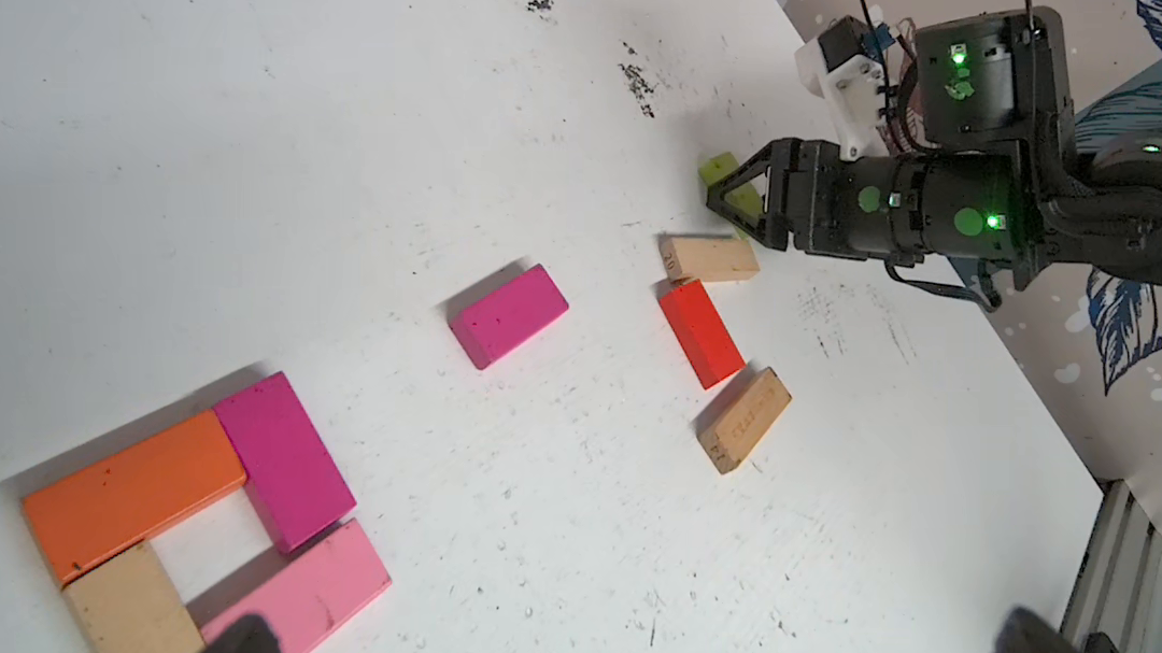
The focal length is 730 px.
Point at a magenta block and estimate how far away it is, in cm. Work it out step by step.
Location: (302, 498)
Endpoints: (242, 391), (320, 532)
Apparent span = sqrt((320 - 242)^2 + (532 - 391)^2) = 161 px
Physical span: about 6.0 cm
Distance = focal length * physical span / apparent span = 730 * 6.0 / 161 = 27.2 cm
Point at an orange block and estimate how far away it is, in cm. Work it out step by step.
Location: (115, 502)
Endpoints: (114, 455), (156, 534)
Apparent span = sqrt((156 - 114)^2 + (534 - 455)^2) = 89 px
Physical span: about 2.9 cm
Distance = focal length * physical span / apparent span = 730 * 2.9 / 89 = 23.8 cm
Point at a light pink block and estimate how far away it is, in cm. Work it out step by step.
Location: (324, 587)
Endpoints: (276, 573), (324, 638)
Apparent span = sqrt((324 - 276)^2 + (638 - 573)^2) = 81 px
Physical span: about 2.8 cm
Distance = focal length * physical span / apparent span = 730 * 2.8 / 81 = 25.2 cm
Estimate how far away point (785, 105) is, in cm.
67.6
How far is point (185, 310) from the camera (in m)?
0.299
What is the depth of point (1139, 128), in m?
0.617
